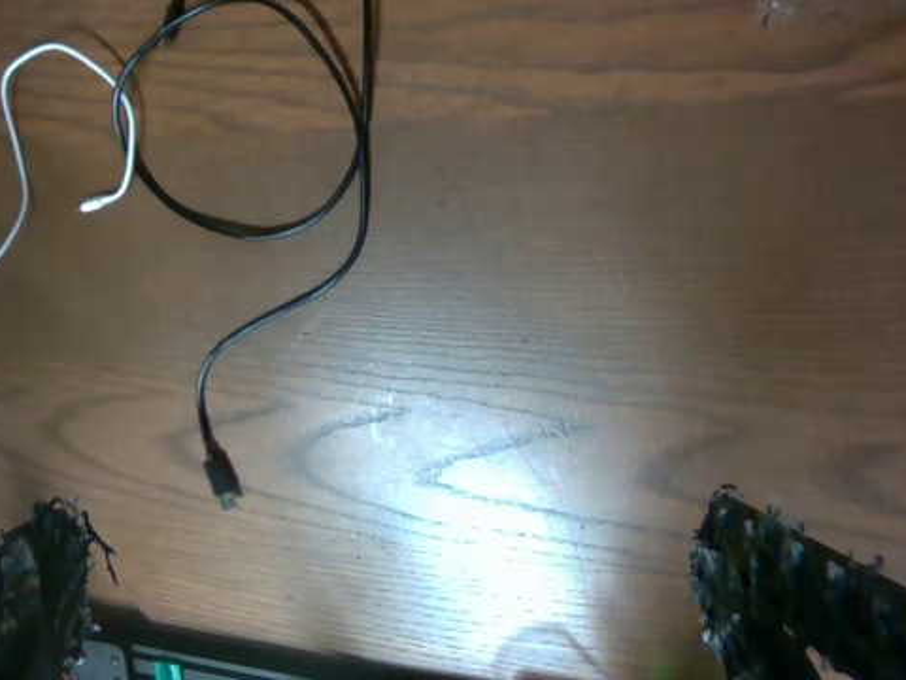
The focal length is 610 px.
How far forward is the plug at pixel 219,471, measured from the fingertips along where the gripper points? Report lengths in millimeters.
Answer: Approximately 295 millimeters.
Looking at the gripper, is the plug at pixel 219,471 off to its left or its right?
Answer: Left.
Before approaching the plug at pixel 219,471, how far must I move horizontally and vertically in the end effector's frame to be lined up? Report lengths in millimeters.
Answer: Left: 116 millimeters; down: 204 millimeters.
